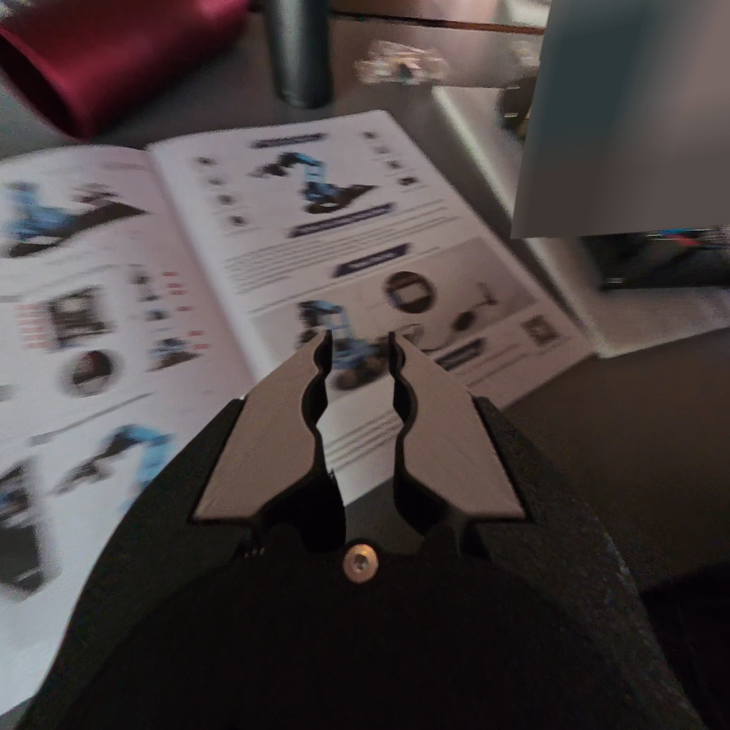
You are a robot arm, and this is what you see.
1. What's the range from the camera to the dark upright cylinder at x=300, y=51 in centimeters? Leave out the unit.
24.2
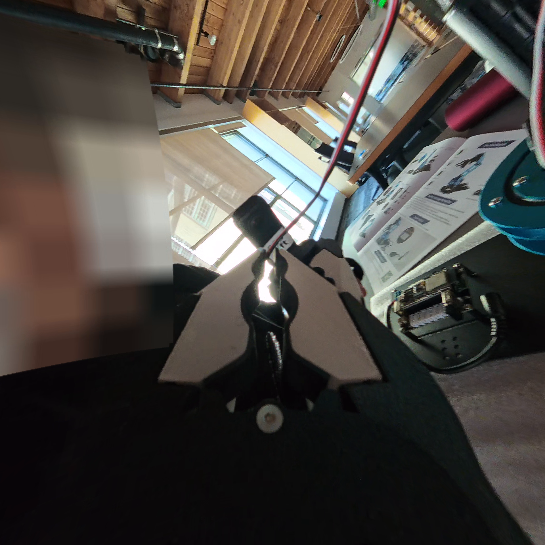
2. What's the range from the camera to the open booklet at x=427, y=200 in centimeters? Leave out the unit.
41.4
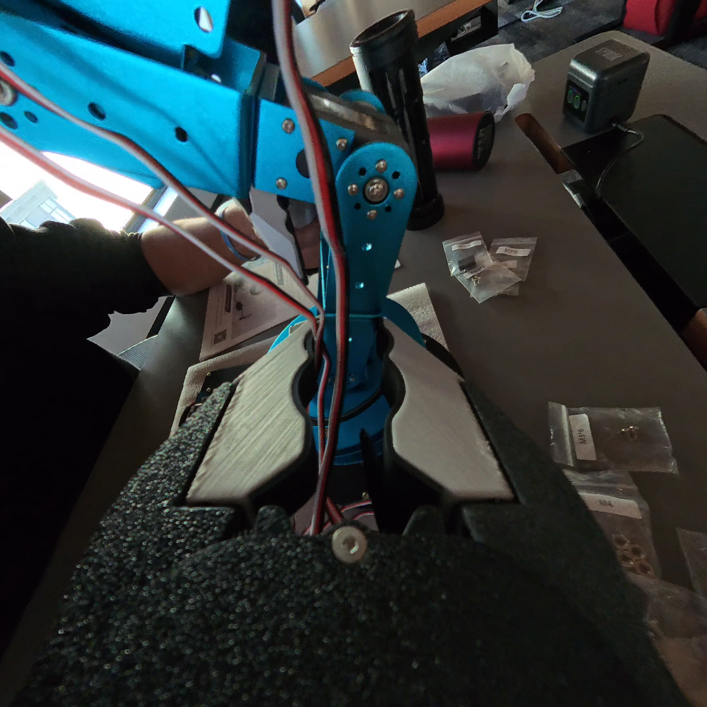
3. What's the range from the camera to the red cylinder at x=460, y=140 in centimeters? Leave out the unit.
36.3
